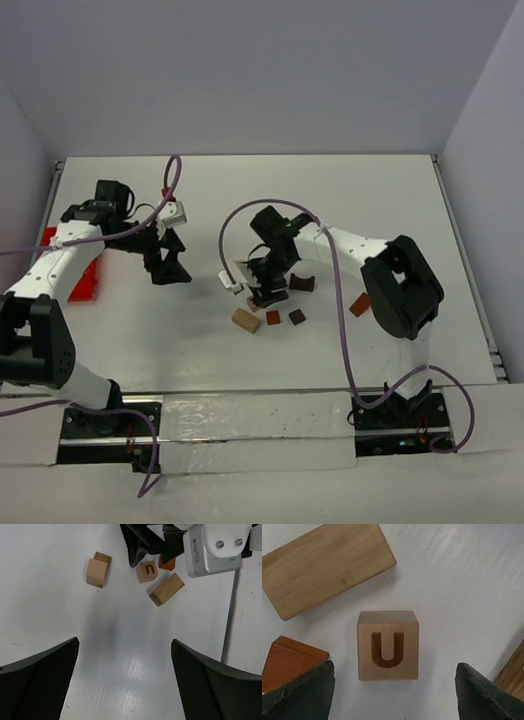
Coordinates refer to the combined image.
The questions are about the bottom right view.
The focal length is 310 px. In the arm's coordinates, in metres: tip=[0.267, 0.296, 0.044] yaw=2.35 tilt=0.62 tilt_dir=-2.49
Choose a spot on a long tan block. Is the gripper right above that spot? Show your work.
Long tan block: at (323, 560)
Going straight down, the gripper lands at: (393, 666)
Error right in the image ~ -0.031 m
Error up in the image ~ 0.051 m
Image right, in the arm's axes = (cos(yaw), sin(yaw)) = (cos(2.35), sin(2.35)) = (-0.703, 0.711)
Image up, in the arm's axes = (-sin(yaw), cos(yaw)) = (-0.711, -0.703)
Move = error right * image right + error up * image up = -0.031 * (-0.703, 0.711) + 0.051 * (-0.711, -0.703) = (-0.014, -0.058) m
New position = tip + move = (0.267, 0.296) + (-0.014, -0.058) = (0.253, 0.238) m
Distance to move = sqrt((-0.014)**2 + (-0.058)**2) = 0.060 m
Lined up (within 0.02 m)? 0.060 >= 0.02, so no
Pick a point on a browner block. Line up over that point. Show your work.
Browner block: at (521, 674)
Going straight down, the gripper lands at: (393, 666)
Error right in the image ~ 0.072 m
Error up in the image ~ -0.012 m
Image right, in the arm's axes = (cos(yaw), sin(yaw)) = (cos(2.35), sin(2.35)) = (-0.703, 0.711)
Image up, in the arm's axes = (-sin(yaw), cos(yaw)) = (-0.711, -0.703)
Move = error right * image right + error up * image up = 0.072 * (-0.703, 0.711) + (-0.012) * (-0.711, -0.703) = (-0.042, 0.060) m
New position = tip + move = (0.267, 0.296) + (-0.042, 0.060) = (0.225, 0.356) m
Distance to move = sqrt((-0.042)**2 + 0.060**2) = 0.073 m
Lined up already (within 0.02 m)? 0.073 >= 0.02, so no
